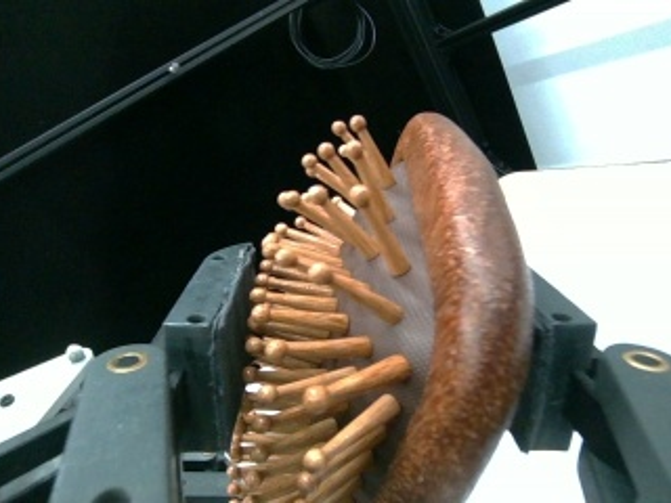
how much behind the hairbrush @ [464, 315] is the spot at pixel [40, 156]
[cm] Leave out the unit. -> 95
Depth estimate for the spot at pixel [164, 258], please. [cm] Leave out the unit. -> 122
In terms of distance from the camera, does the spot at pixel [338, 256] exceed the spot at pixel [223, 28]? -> no
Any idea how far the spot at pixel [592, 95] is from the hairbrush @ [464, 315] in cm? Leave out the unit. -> 163
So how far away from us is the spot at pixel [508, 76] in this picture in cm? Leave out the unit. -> 159
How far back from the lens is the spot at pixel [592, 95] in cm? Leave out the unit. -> 142
